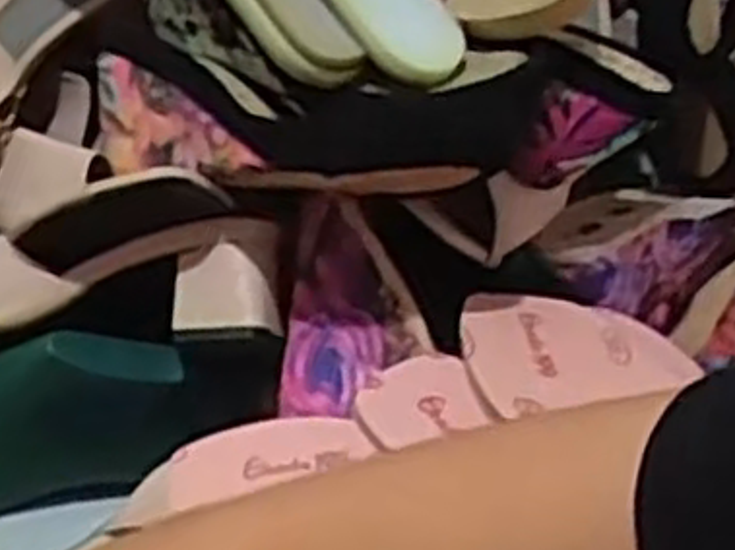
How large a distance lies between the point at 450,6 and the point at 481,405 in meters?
0.195

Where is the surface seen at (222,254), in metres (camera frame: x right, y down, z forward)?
(-0.073, -0.010, 0.644)

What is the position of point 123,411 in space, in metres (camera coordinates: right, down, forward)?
(-0.129, 0.072, 0.677)

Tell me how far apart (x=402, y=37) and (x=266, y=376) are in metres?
0.200

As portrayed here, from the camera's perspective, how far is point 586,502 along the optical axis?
307 millimetres

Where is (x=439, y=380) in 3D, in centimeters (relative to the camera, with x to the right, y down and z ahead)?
(3.2, 4.8, 60.5)

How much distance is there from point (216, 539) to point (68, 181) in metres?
0.307

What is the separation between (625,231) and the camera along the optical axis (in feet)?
2.406

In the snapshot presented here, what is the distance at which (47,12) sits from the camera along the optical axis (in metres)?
0.726

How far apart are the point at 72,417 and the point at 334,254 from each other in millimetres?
166

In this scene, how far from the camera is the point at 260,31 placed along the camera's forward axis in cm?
61.5

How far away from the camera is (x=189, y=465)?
0.595 m

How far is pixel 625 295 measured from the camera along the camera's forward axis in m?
0.739

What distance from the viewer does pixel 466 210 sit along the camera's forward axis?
64.5 centimetres

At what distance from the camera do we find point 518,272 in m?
0.720

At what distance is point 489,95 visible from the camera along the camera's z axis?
2.032 feet
